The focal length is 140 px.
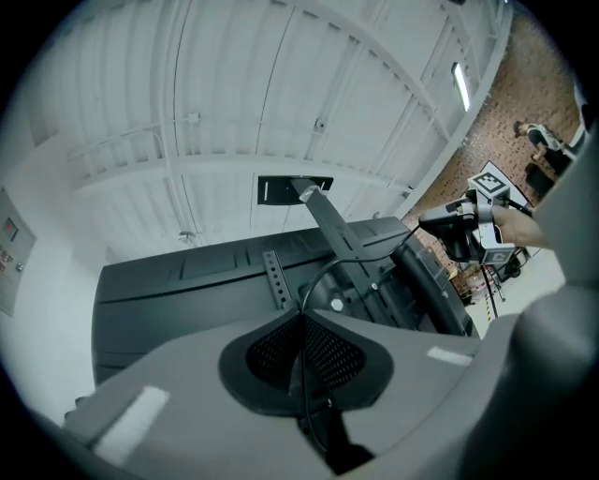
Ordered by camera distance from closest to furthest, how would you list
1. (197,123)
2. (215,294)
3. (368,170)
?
(215,294), (197,123), (368,170)

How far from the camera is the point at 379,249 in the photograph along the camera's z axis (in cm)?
41.4

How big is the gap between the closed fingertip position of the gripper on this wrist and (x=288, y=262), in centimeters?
21.4

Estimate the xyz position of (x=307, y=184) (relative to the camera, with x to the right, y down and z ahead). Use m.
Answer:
(0.029, -0.156, 0.385)

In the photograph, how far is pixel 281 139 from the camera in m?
1.230

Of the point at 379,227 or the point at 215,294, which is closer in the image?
the point at 215,294

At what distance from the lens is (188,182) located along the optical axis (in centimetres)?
116.3

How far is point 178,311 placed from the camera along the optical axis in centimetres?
19.9

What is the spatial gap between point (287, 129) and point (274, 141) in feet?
0.557

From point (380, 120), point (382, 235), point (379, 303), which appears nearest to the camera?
point (379, 303)

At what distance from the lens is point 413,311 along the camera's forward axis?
204mm

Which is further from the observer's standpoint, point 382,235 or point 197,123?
point 197,123

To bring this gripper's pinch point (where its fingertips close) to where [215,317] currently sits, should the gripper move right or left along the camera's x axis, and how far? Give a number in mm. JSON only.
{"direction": "left", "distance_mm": 152}

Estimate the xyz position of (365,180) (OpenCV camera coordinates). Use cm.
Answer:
(104.3, -89.7, 194.1)

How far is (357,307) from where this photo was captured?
199 mm

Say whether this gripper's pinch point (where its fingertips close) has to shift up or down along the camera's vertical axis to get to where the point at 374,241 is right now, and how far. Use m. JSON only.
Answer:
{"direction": "up", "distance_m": 0.046}

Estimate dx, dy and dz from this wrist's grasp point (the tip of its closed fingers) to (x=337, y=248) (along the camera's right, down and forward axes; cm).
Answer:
(6.8, -3.5, 15.1)

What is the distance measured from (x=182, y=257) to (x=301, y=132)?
59.83 inches

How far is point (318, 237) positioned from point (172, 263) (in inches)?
15.56

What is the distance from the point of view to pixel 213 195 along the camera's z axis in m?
1.408

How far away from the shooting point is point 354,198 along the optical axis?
243.7cm

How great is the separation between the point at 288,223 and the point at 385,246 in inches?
76.97

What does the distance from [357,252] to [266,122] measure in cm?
139.8

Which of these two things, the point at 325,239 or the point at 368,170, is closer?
the point at 325,239

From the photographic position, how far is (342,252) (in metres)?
0.256

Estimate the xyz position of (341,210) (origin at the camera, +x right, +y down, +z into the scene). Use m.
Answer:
(0.841, -0.550, 2.602)

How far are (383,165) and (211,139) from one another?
2.461 meters
